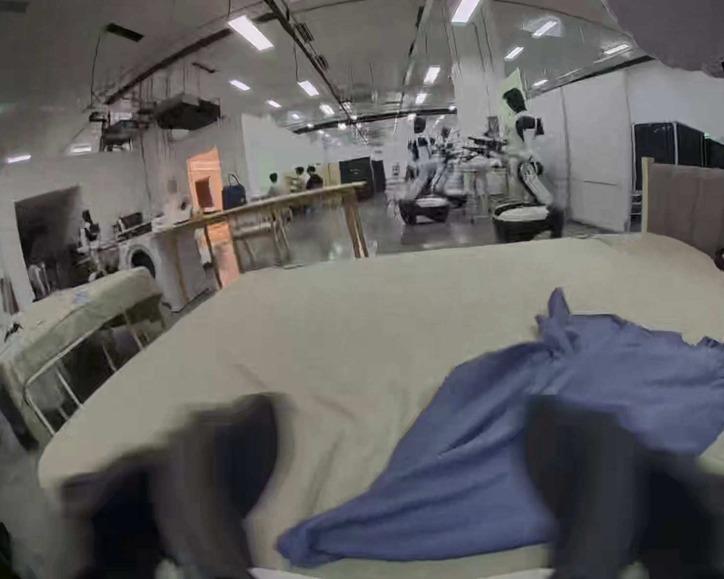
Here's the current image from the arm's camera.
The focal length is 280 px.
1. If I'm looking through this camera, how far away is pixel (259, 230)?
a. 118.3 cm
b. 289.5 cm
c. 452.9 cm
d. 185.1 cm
b
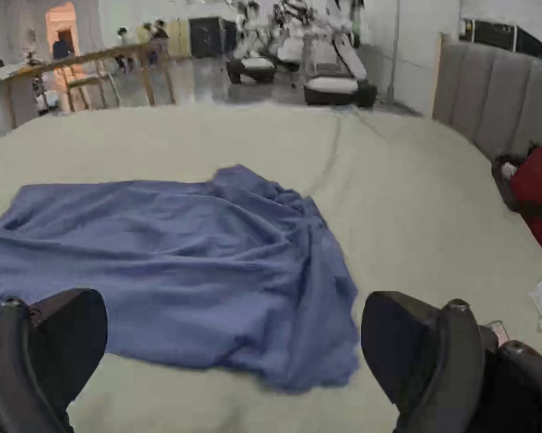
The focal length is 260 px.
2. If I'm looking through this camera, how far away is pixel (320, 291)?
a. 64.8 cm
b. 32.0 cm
b
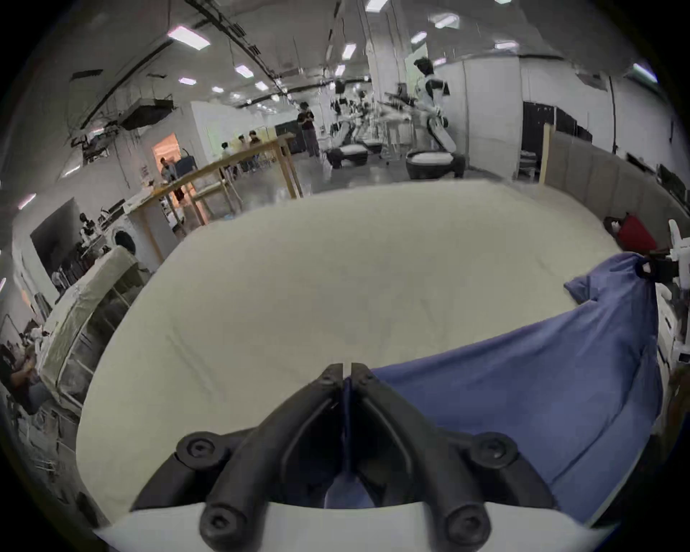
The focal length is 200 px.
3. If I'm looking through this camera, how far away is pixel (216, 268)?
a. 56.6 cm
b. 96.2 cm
a
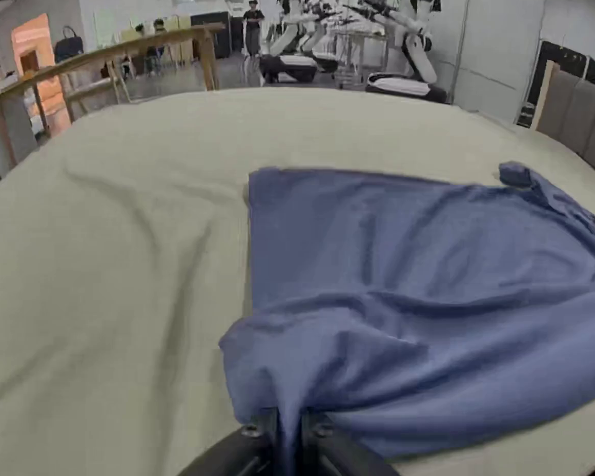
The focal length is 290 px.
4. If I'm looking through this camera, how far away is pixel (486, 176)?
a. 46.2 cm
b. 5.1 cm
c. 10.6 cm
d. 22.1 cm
a
